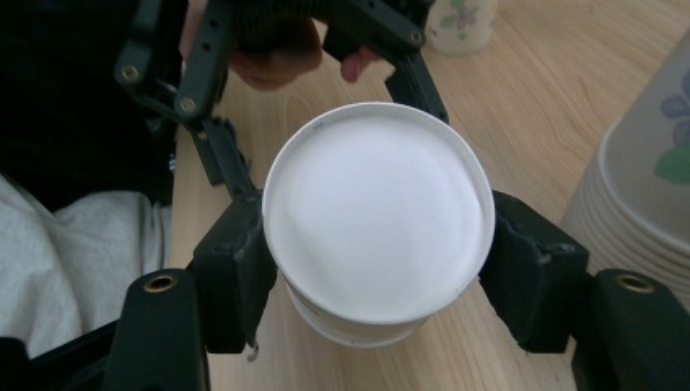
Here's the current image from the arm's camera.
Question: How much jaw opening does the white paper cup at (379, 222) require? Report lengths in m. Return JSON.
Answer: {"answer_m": 0.052}

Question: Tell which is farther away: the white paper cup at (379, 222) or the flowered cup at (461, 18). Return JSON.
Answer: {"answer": "flowered cup"}

